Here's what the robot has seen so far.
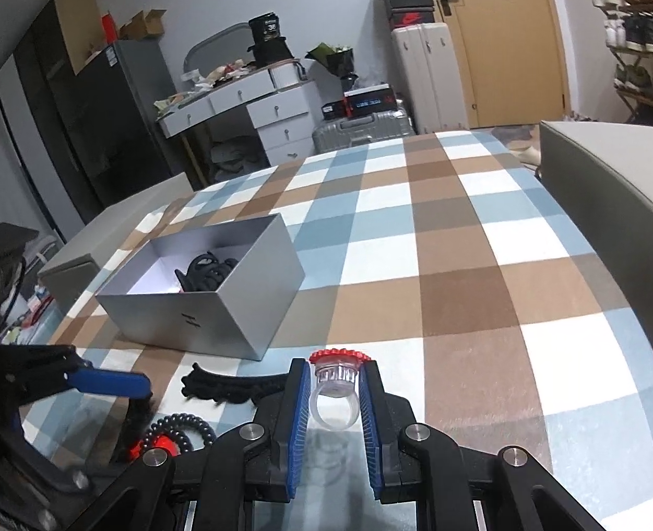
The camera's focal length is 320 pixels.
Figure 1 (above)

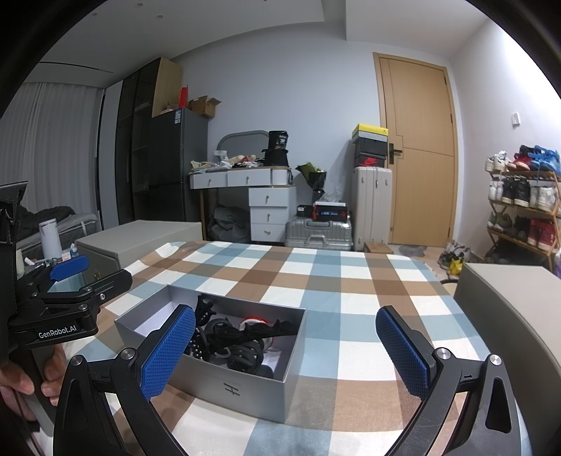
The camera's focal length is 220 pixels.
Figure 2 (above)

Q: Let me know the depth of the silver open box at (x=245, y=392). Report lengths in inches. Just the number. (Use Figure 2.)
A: 5.2
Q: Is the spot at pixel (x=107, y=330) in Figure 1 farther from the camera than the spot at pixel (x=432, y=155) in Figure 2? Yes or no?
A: no
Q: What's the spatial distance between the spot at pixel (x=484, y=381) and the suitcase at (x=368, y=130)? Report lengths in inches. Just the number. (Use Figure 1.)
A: 56.5
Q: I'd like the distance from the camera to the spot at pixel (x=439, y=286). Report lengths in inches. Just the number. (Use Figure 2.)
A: 13.9
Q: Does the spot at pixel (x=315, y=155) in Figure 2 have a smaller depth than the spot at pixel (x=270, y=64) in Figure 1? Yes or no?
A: no
